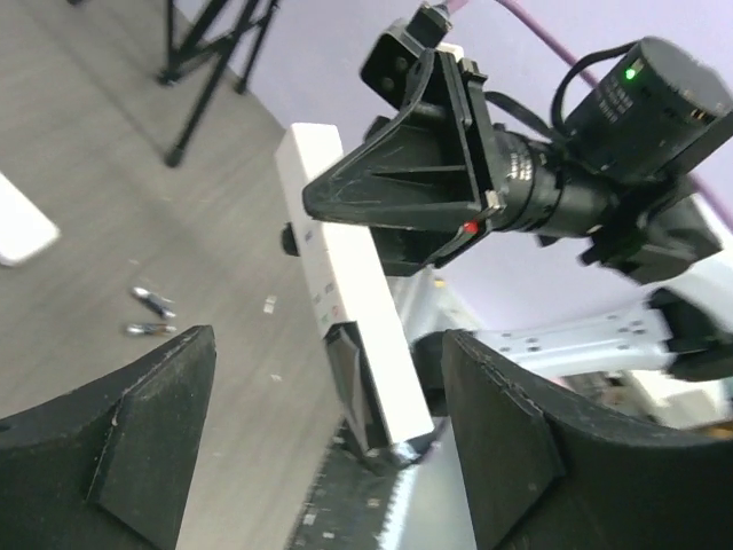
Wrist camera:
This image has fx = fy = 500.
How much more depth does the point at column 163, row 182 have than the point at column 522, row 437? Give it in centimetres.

46.2 cm.

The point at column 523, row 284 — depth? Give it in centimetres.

85.7 cm.

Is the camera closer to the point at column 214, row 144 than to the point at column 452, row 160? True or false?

False.

